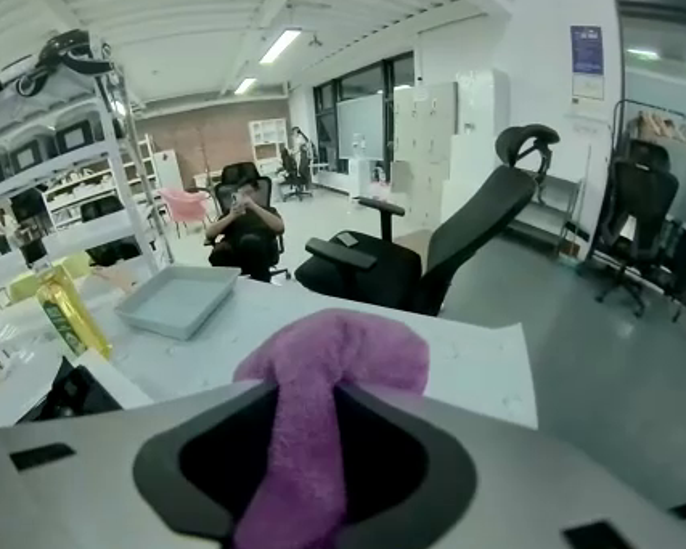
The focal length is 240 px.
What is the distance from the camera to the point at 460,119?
2.206m

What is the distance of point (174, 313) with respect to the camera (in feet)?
1.160

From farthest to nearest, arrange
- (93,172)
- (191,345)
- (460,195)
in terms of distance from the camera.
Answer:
(93,172) → (460,195) → (191,345)

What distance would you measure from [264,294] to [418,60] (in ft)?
12.277

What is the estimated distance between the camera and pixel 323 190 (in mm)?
5368

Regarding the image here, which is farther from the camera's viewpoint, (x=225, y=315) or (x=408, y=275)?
(x=408, y=275)

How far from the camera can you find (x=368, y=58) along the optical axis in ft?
10.871

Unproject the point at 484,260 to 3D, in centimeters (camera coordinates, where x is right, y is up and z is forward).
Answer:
(123.1, 11.0, 200.1)

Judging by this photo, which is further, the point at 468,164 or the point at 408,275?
the point at 468,164

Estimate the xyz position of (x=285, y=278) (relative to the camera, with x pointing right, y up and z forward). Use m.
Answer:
(-0.569, -0.043, 2.349)

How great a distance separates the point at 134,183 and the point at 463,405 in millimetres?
6664

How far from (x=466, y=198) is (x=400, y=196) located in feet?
3.280

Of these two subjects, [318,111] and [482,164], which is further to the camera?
[318,111]

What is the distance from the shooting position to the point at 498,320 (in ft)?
4.582

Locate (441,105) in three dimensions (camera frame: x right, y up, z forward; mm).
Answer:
(1117, 1815, 2260)

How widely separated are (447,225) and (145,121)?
625.2 cm

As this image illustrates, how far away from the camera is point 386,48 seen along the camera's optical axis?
293.9cm

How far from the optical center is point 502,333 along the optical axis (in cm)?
29.5

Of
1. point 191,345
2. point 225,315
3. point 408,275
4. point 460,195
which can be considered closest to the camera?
point 191,345

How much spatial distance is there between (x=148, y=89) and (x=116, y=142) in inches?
182.98

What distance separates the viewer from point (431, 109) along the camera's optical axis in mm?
2371

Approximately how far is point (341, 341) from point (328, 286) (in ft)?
2.729

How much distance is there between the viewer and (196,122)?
4252 mm
